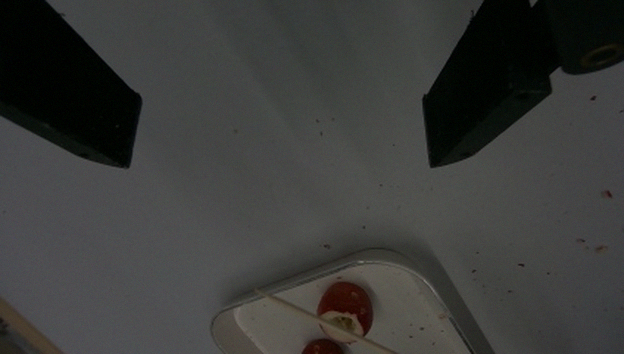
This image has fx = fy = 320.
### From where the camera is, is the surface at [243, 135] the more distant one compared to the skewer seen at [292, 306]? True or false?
False.

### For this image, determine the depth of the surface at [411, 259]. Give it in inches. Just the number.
6.7

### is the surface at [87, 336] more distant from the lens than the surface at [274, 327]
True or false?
True.

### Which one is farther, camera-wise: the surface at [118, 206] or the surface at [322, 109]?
surface at [118, 206]

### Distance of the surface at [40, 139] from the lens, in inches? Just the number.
7.6

